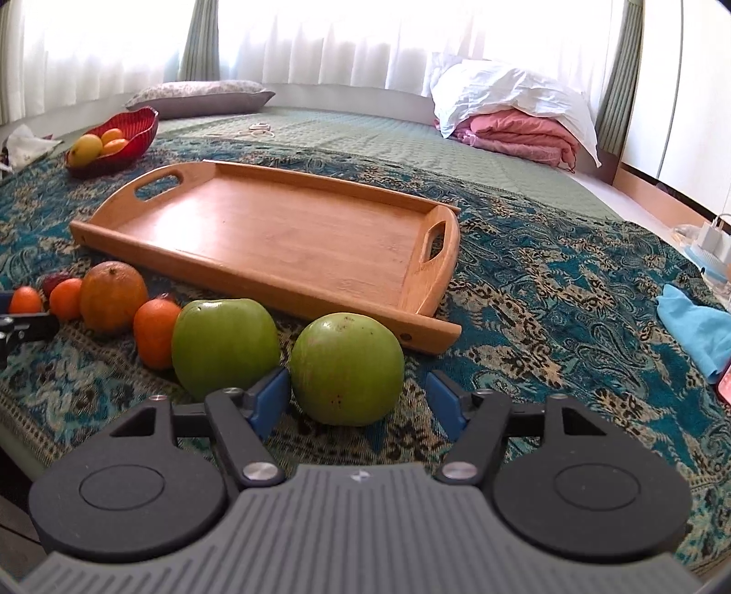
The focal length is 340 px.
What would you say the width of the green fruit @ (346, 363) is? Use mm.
I'd put it at 47 mm.
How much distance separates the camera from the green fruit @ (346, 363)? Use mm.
About 126 mm.
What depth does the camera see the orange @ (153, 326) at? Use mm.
That's 162 mm.
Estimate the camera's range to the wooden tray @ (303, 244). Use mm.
305 mm from the camera.
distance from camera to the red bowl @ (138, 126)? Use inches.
Approximately 21.9 in.
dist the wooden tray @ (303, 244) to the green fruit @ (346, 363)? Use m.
Around 0.198 m.
